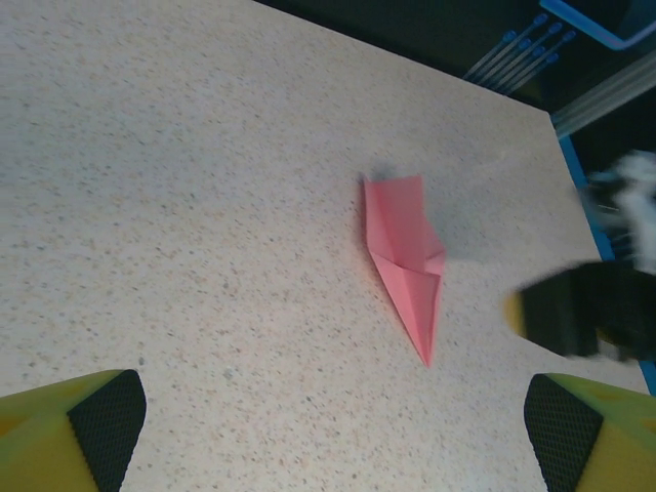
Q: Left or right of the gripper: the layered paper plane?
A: right
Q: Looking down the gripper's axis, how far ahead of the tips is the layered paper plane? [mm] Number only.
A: 309
